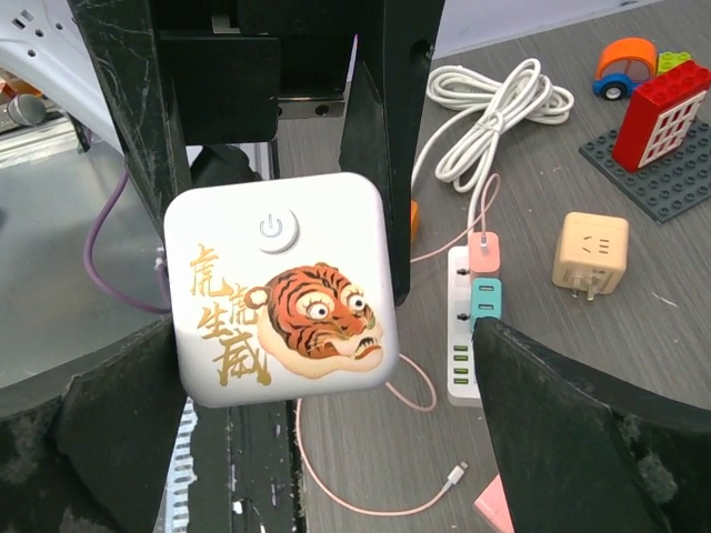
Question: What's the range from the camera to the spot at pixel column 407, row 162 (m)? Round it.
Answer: Around 0.16 metres.

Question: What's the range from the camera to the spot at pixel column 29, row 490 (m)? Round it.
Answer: Around 0.07 metres.

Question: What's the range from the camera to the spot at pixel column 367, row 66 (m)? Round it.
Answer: Around 0.16 metres.

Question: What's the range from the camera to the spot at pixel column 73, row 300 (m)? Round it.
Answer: Around 0.61 metres.

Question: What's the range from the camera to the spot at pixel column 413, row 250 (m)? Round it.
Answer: Around 0.55 metres.

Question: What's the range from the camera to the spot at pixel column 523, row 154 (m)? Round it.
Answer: Around 0.59 metres.

